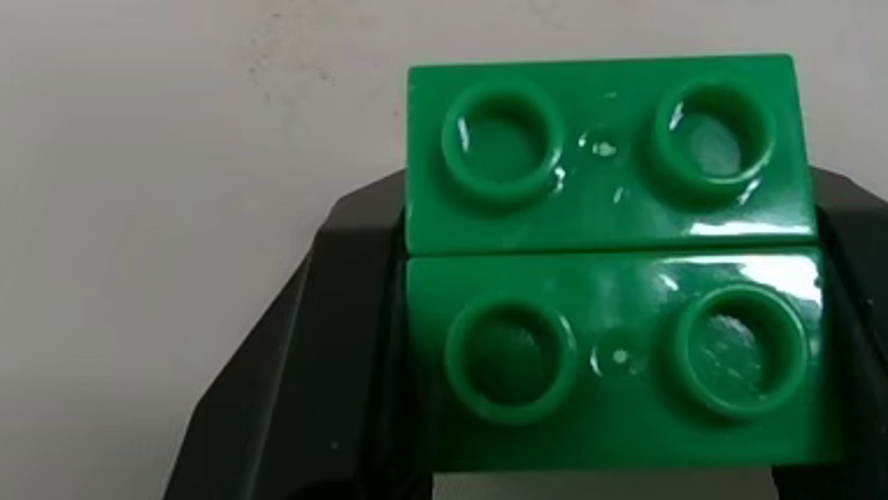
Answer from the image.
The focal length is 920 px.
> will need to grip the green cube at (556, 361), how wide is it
1.6 centimetres
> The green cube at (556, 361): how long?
3.2 centimetres
